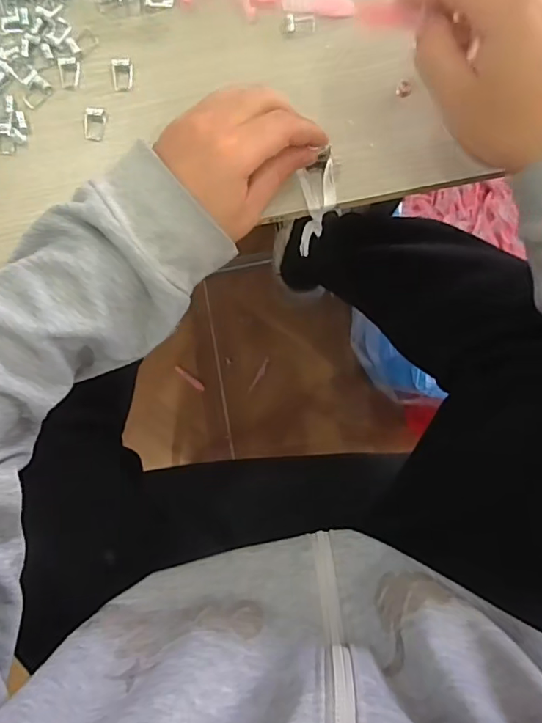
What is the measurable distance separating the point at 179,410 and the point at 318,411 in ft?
1.01

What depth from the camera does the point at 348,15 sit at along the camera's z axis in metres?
0.39

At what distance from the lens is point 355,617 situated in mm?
383

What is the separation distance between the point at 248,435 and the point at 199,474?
50.5 centimetres

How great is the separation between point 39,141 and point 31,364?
0.20 m

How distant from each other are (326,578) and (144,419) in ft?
2.55

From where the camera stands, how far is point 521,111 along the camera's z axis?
284 millimetres

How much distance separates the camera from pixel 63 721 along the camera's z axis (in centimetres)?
25.8

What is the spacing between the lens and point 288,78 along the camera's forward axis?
15.51 inches

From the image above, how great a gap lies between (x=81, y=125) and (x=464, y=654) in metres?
0.45

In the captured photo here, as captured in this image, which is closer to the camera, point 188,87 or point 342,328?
point 188,87

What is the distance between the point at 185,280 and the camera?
346 mm

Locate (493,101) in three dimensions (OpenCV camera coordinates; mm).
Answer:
(121, -142, 289)

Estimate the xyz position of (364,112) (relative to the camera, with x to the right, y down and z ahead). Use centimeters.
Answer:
(6.9, -18.6, 38.9)

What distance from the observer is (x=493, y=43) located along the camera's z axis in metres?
0.28

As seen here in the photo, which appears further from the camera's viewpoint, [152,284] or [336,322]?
[336,322]

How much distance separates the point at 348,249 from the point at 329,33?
0.33m

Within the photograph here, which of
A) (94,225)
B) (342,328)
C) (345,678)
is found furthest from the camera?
(342,328)

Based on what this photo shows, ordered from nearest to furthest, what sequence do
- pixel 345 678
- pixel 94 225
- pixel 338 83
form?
1. pixel 345 678
2. pixel 94 225
3. pixel 338 83

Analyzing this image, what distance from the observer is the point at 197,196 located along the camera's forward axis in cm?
31.1

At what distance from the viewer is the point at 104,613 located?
1.183 feet

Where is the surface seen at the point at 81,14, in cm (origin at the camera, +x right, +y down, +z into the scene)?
(-14.9, -27.2, 39.7)
